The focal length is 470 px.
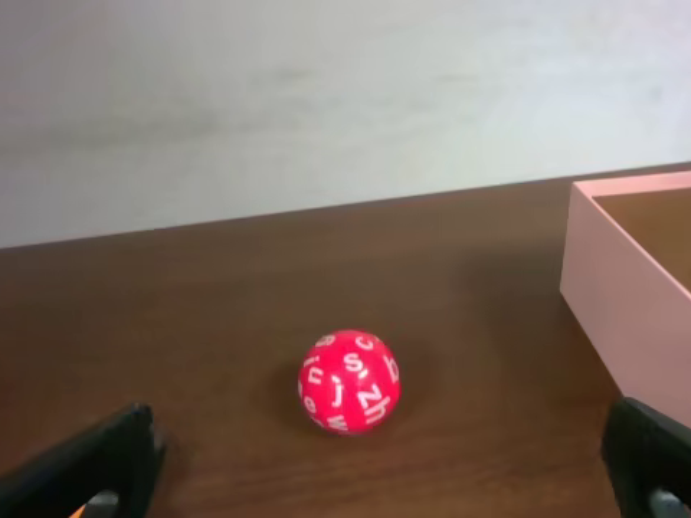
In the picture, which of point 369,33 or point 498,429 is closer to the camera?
point 498,429

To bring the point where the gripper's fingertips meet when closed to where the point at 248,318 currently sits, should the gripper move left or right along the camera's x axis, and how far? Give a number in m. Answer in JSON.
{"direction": "left", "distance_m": 0.095}

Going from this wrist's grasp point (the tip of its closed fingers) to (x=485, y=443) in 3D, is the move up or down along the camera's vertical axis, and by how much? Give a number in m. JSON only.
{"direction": "down", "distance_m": 0.080}

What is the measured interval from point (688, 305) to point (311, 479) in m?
0.227

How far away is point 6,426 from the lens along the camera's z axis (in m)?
0.362

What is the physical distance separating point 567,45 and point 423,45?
17.6 cm

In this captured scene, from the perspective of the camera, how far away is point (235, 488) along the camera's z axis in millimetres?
283

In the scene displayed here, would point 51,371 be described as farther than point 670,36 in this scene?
No

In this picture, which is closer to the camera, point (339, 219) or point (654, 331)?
point (654, 331)

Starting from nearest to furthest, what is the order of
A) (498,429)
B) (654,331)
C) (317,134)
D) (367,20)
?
(654,331), (498,429), (367,20), (317,134)

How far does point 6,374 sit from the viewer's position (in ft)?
1.364

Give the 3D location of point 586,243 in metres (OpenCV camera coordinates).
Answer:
(0.176, -0.011, 0.326)

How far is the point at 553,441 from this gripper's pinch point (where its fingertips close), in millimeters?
229

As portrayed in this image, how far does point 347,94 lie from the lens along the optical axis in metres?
0.567

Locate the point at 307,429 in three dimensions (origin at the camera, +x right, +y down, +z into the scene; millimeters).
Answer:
(-25, 113, 313)

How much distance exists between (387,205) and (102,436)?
1.814 ft

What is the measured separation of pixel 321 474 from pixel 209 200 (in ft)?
1.441

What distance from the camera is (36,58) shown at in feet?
1.798

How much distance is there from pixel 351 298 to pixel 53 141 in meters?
0.428

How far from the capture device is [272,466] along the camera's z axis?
0.958 ft

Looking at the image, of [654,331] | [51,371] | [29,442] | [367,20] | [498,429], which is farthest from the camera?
[367,20]

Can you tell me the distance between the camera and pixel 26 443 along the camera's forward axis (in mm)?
342

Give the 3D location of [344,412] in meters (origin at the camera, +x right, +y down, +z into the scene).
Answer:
(0.000, 0.089, 0.271)

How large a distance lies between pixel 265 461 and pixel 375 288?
0.197 metres

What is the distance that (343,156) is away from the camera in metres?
0.605

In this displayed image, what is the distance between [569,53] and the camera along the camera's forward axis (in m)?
0.545

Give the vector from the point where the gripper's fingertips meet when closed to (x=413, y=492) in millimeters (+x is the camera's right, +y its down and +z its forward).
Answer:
(31, 99, 166)
